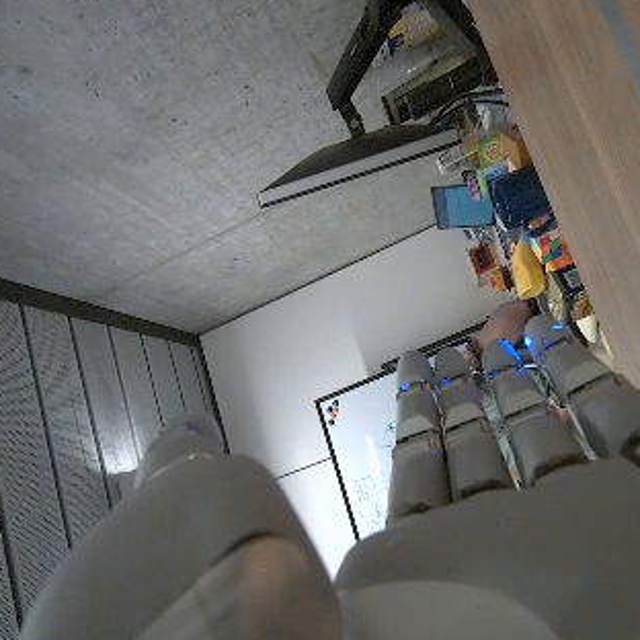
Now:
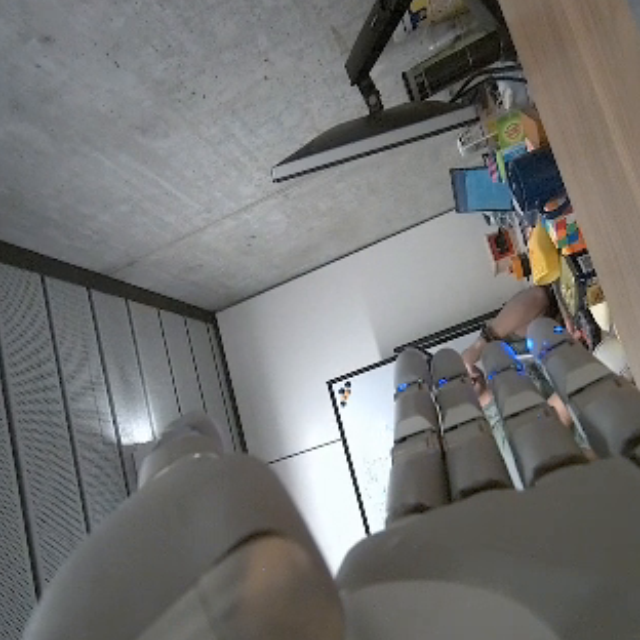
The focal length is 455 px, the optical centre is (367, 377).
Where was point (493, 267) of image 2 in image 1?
[475, 281]
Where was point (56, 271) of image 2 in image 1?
[35, 301]
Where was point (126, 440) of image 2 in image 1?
[110, 466]
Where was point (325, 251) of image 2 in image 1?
[308, 270]
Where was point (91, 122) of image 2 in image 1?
[70, 150]
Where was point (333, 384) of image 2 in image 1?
[321, 403]
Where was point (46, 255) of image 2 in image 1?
[23, 284]
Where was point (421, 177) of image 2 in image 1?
[402, 195]
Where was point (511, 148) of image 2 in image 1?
[492, 168]
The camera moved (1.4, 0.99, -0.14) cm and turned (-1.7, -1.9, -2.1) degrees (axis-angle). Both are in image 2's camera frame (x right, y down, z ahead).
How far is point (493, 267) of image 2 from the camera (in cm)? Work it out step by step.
In image 1: (475, 281)
Lens distortion: small, but non-square pixels can throw off triangulation
Depth by eye: about 230.3 cm
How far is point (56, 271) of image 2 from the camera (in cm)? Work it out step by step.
In image 1: (35, 301)
Lens distortion: small, but non-square pixels can throw off triangulation
Depth by eye: about 177.9 cm
